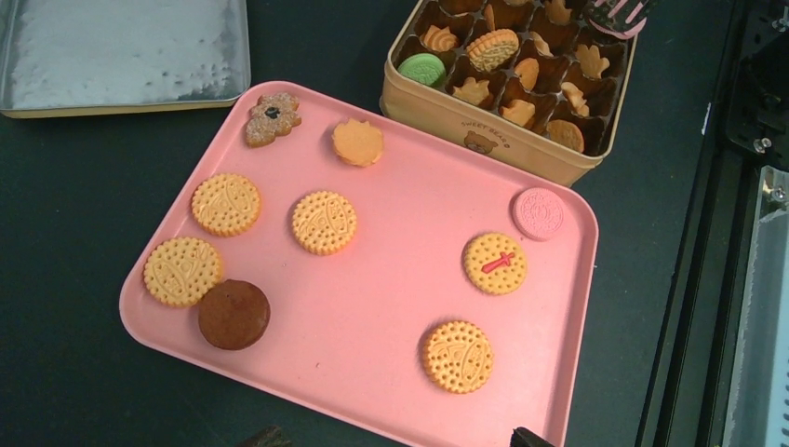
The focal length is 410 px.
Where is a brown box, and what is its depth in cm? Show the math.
Location: (422, 106)
Endpoints: (403, 27), (618, 110)
Apparent size = sqrt((618 - 403)^2 + (110 - 27)^2) = 230 px
Physical size ≈ 18.1 cm
Depth = focal length * physical size / apparent size = 410 * 18.1 / 230 = 32.3 cm
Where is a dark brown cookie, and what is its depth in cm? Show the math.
Location: (234, 316)
Endpoints: (199, 311), (269, 318)
Apparent size = sqrt((269 - 199)^2 + (318 - 311)^2) = 70 px
Physical size ≈ 4.3 cm
Depth = focal length * physical size / apparent size = 410 * 4.3 / 70 = 25.2 cm
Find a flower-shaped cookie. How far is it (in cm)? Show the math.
Location: (274, 120)
Endpoints: (246, 124), (296, 113)
Apparent size = sqrt((296 - 246)^2 + (124 - 113)^2) = 51 px
Physical size ≈ 3.9 cm
Depth = focal length * physical size / apparent size = 410 * 3.9 / 51 = 31.4 cm
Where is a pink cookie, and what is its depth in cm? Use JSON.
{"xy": [538, 214], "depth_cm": 32.4}
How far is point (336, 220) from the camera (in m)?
0.29
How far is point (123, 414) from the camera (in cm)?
24.5
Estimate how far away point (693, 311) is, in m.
0.32
